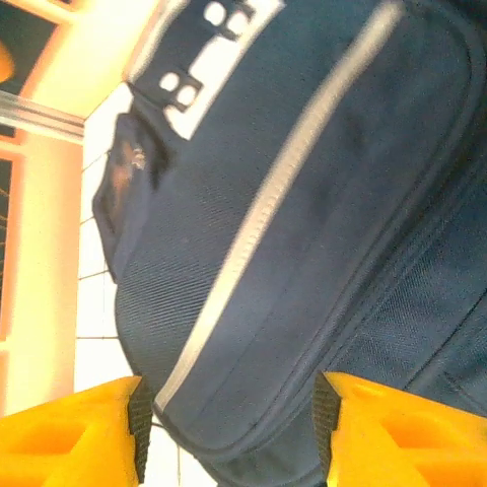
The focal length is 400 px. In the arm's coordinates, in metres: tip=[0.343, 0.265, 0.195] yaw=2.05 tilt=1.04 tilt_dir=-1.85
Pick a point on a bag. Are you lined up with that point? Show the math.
Bag: pixel (346, 213)
Going straight down, the gripper lands at: (411, 363)
Offset right in the picture ≈ -0.015 m
Offset up in the picture ≈ 0.057 m
Picture right, in the arm's axes = (cos(yaw), sin(yaw)) = (cos(2.05), sin(2.05)) = (-0.461, 0.887)
Picture up, in the arm's axes = (-sin(yaw), cos(yaw)) = (-0.887, -0.461)
Move = offset right * picture right + offset up * picture up = -0.015 * (-0.461, 0.887) + 0.057 * (-0.887, -0.461) = (-0.044, -0.040) m
New position = tip + move = (0.343, 0.265) + (-0.044, -0.040) = (0.299, 0.225) m
Distance to move = sqrt((-0.044)^2 + (-0.040)^2) = 0.059 m
Lined up (within 0.02 m)? 0.059 >= 0.02, so no
